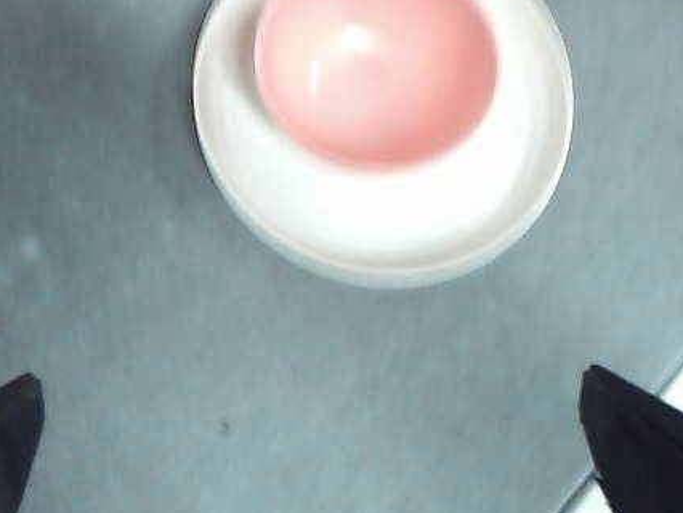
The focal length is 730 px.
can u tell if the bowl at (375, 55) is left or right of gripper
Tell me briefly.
Right!

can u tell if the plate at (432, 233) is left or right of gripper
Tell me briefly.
Right!

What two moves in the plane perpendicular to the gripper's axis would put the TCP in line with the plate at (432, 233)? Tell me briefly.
Go 6.1 centimeters to the right and 7.4 centimeters down.

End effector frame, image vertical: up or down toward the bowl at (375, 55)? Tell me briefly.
Up.

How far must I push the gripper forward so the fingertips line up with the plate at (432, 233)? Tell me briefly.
About 25.6 centimeters along the axis.

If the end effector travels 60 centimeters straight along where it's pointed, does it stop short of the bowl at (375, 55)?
No

